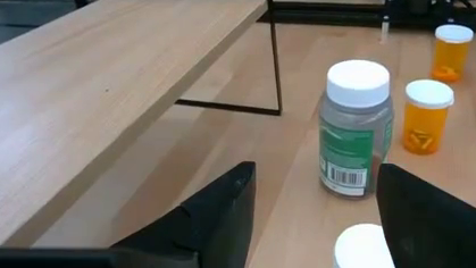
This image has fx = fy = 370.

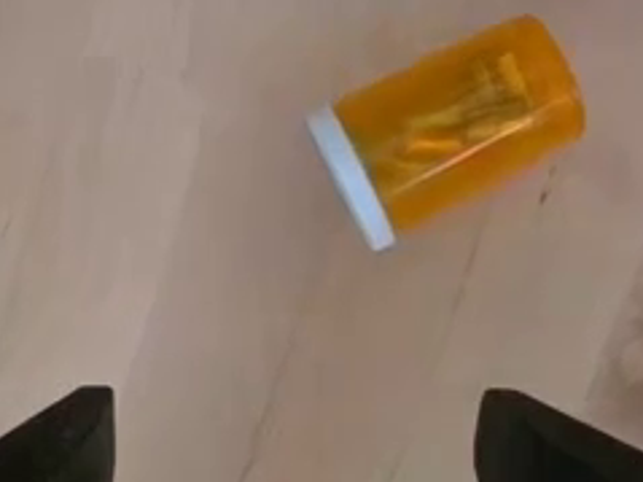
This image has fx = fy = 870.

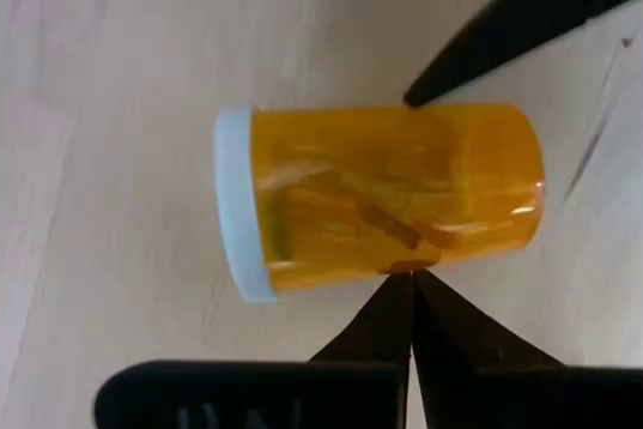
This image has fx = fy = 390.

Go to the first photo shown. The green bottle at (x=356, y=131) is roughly 6.1 cm across.
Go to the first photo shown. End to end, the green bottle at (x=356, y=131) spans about 12.6 cm.
